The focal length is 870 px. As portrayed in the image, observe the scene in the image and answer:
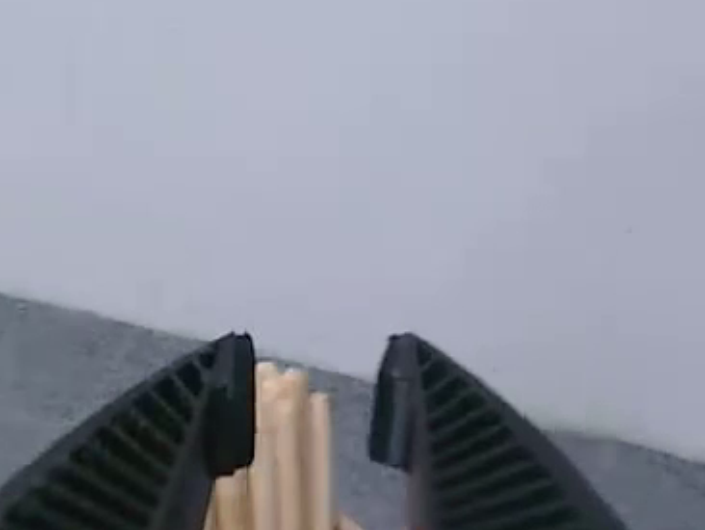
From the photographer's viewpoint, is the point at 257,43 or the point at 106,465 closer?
the point at 106,465

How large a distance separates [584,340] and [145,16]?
11.25 inches

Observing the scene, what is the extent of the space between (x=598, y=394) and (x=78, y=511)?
0.437 m

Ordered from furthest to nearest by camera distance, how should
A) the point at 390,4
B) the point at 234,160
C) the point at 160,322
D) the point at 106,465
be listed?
the point at 160,322 → the point at 234,160 → the point at 390,4 → the point at 106,465

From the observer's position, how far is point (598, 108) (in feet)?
1.339

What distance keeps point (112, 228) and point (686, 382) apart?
32.7 cm

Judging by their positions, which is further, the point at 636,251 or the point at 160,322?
the point at 160,322

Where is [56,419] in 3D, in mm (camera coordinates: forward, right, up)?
(424, -143, -74)

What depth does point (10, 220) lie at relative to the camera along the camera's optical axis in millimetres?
507

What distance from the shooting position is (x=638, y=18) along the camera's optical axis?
1.257 feet

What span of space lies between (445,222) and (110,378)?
0.630ft

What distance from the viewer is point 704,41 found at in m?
0.384

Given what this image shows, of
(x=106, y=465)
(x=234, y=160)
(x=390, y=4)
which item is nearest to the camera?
(x=106, y=465)

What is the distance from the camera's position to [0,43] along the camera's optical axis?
447 mm

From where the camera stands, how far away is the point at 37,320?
0.491m

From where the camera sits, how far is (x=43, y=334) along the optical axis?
48.1cm

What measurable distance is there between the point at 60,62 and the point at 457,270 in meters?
0.237

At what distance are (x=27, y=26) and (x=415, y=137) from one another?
209 mm

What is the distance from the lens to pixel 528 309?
0.473m

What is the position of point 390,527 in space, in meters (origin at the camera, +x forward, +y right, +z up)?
(0.398, 0.016, -0.115)

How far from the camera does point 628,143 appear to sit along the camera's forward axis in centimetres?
41.4

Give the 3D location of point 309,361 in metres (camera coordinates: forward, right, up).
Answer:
(0.519, -0.026, -0.057)

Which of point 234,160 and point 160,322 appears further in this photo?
point 160,322
